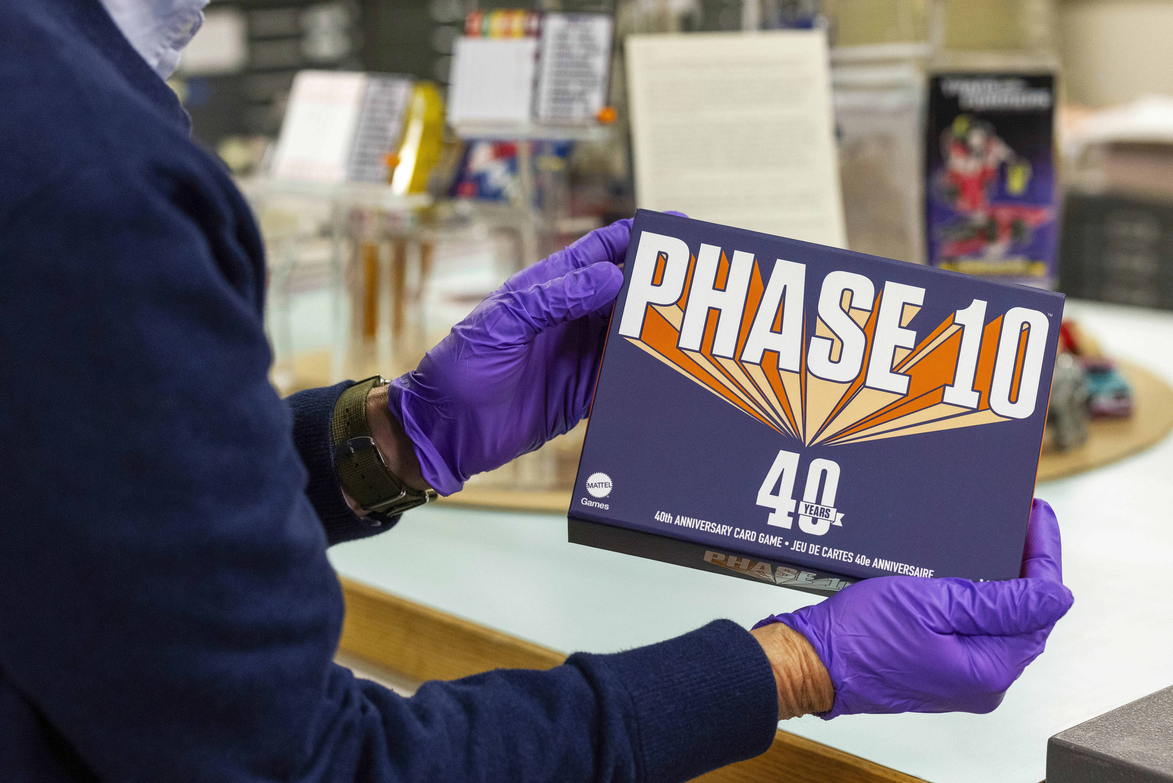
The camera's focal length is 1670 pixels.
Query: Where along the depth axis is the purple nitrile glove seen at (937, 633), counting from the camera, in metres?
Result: 0.737 metres
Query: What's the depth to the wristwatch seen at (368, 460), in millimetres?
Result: 844 millimetres
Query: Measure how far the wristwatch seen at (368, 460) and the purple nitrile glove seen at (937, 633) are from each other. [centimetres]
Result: 29.5 centimetres
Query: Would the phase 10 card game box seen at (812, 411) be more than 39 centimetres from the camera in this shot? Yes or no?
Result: Yes
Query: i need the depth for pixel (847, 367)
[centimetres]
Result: 78.1 centimetres
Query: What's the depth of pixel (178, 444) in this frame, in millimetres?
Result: 611 millimetres
